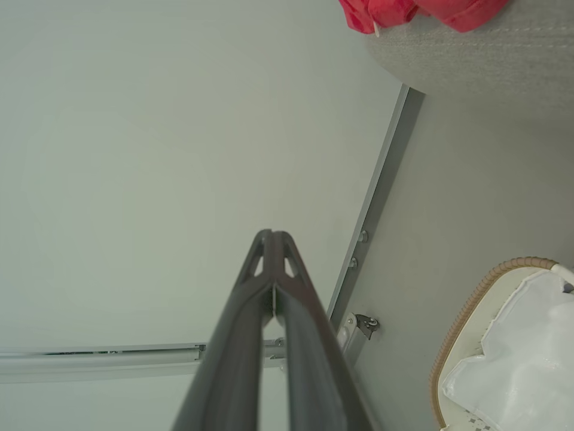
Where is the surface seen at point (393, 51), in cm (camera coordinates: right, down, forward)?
(10.8, -16.7, 32.2)

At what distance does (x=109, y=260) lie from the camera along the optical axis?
2.443ft

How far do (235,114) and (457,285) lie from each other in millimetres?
566

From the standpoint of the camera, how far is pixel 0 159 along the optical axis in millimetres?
580

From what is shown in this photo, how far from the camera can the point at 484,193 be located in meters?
0.54

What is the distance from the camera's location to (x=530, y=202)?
1.504ft

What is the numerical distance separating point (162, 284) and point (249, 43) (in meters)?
0.64

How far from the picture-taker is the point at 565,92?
0.18 m

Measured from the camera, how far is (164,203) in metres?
0.71

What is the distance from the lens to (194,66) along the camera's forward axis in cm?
59.6

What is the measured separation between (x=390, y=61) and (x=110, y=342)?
103.2cm

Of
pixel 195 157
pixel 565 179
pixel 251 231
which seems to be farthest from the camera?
pixel 251 231

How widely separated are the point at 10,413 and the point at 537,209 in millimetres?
1258

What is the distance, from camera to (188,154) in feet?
2.20

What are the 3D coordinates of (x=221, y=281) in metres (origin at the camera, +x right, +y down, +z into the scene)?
(-0.192, 0.194, 0.848)

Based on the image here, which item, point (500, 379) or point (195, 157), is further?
point (195, 157)

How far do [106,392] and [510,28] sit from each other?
42.88 inches

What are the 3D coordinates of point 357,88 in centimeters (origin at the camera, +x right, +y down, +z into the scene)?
(15.0, -27.1, 66.8)

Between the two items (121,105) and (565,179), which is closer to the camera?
(565,179)

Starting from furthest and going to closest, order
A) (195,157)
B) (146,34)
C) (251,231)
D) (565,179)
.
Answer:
(251,231)
(195,157)
(146,34)
(565,179)

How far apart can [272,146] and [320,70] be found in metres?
0.18

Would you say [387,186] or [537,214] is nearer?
[537,214]

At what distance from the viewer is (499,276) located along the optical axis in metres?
0.39
